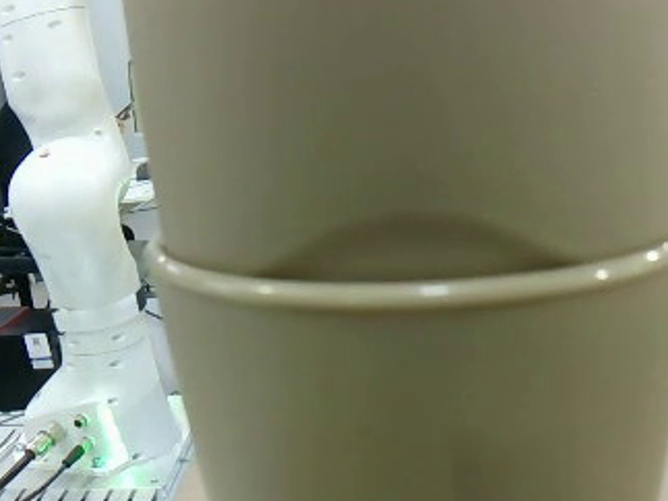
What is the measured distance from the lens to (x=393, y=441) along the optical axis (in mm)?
72

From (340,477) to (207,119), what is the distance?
3.9 cm

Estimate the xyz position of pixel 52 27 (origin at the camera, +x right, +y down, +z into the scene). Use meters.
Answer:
(-0.283, -0.227, 0.692)

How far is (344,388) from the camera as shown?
0.071 m

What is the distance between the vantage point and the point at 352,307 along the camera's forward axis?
68mm

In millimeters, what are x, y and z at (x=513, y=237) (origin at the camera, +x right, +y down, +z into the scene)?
(16, -1, 66)

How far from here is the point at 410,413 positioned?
7.0 centimetres

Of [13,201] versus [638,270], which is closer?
[638,270]

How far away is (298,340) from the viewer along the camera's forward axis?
0.071 meters

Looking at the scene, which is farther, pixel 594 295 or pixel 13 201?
pixel 13 201

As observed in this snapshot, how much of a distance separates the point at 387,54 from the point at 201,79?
0.062 feet

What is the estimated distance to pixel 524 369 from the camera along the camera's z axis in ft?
0.226

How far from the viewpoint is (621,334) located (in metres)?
0.071

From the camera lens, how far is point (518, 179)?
6.5cm

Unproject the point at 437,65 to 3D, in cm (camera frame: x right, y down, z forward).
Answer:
(0.9, -1.6, 6.2)

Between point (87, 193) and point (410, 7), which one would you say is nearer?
point (410, 7)

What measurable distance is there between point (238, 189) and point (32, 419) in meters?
0.902

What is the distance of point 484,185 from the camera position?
65mm

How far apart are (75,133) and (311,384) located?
752 mm
